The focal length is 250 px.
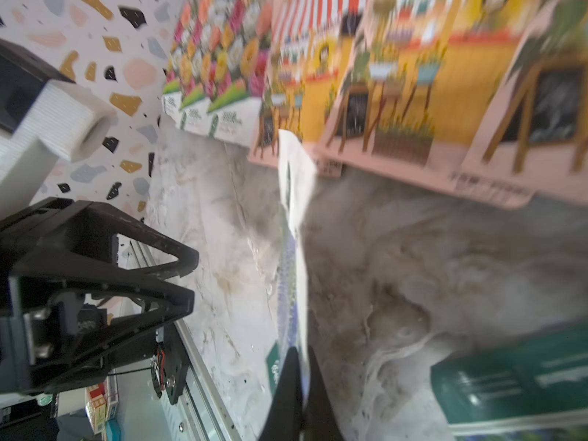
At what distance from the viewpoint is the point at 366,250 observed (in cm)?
14.7

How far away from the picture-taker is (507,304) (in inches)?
3.89

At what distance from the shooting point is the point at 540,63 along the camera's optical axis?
0.302 feet

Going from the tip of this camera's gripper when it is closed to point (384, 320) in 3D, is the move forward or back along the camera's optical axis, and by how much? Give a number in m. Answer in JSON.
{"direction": "forward", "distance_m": 0.040}

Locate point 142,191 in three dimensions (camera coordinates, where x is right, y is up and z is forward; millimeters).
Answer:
(-359, 64, 594)

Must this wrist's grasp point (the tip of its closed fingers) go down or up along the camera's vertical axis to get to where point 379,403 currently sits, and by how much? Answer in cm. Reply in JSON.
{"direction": "down", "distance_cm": 4.4}

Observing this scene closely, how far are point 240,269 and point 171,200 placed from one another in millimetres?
235

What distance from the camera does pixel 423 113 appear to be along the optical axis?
0.12 meters

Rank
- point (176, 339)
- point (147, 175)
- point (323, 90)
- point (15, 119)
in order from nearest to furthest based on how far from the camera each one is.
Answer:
point (15, 119) → point (323, 90) → point (176, 339) → point (147, 175)

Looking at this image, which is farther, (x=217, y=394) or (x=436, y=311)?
(x=217, y=394)

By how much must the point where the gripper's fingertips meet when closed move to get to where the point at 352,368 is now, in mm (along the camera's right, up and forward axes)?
(32, -33, 53)

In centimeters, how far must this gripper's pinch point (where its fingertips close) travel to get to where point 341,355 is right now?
7.1

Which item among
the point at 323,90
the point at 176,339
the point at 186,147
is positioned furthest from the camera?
the point at 186,147

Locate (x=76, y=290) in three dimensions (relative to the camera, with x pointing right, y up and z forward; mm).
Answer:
(-102, -30, 119)

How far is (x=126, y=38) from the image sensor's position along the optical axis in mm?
488

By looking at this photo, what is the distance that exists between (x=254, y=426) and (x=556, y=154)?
0.26 meters

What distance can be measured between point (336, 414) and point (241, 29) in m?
0.34

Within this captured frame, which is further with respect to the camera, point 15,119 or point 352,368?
point 352,368

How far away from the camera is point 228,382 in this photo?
250 mm

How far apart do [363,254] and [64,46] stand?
619mm

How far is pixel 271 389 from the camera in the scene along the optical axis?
0.660 ft

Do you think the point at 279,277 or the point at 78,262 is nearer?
the point at 78,262

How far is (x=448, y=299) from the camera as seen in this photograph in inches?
4.48

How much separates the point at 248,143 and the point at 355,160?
132 mm

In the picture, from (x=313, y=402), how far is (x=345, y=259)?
3.82 inches

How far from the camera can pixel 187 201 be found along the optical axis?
360 mm

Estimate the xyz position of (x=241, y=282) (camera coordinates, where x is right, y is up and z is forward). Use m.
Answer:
(-0.050, -0.057, 0.243)
